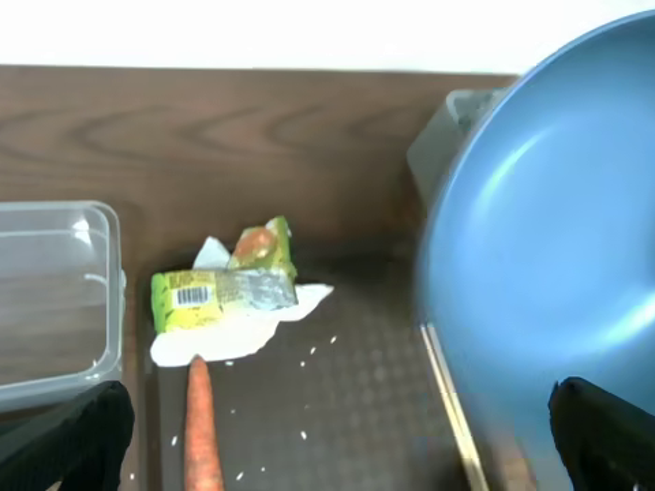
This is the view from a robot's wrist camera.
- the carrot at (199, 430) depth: 346 millimeters
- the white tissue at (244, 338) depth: 394 millimeters
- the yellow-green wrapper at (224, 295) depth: 392 millimeters
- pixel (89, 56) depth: 501 millimeters
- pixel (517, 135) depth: 204 millimeters
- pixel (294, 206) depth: 488 millimeters
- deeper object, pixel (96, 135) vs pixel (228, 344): pixel (96, 135)
